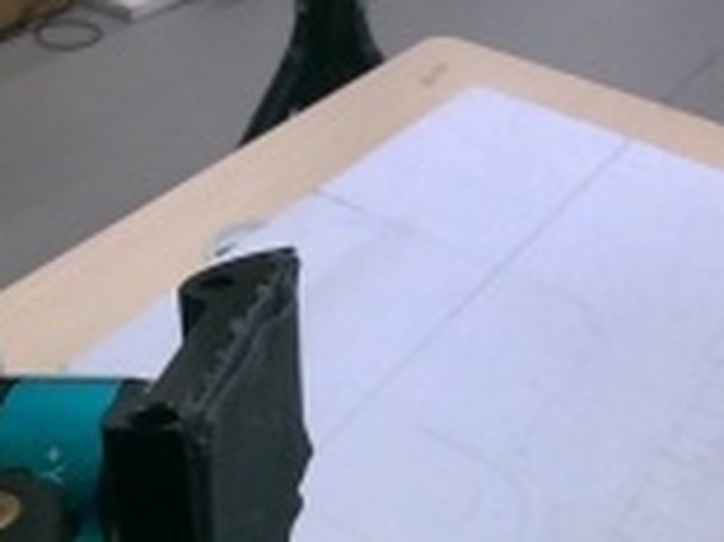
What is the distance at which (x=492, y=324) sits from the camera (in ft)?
1.77

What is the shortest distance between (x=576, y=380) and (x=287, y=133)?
1.032 ft

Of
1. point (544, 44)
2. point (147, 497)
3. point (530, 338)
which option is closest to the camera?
point (147, 497)

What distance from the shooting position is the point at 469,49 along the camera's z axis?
2.807 ft

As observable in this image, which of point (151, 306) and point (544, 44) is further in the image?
point (544, 44)

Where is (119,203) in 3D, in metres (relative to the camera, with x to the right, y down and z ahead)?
(-0.408, -0.115, 1.756)

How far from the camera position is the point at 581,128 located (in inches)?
28.36

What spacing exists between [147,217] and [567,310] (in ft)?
0.85

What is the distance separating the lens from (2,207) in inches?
68.30

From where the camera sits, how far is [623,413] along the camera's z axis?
488 millimetres

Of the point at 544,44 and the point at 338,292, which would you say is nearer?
the point at 338,292

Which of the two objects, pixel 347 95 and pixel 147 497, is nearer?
pixel 147 497

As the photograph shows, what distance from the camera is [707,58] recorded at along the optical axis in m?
2.43

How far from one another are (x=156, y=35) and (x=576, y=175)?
5.932 feet

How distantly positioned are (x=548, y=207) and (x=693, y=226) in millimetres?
92

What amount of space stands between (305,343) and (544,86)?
37.8 centimetres

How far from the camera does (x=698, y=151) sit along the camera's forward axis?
72.2 cm

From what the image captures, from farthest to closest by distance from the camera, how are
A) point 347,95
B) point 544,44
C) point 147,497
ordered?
point 544,44 → point 347,95 → point 147,497

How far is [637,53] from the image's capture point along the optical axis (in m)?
2.42

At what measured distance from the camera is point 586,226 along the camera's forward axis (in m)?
0.62

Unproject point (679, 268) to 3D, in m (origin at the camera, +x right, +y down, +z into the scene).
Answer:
(0.190, -0.001, 0.589)

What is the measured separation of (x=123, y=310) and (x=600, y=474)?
0.26m

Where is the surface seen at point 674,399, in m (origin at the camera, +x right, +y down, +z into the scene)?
(0.158, 0.065, 0.498)
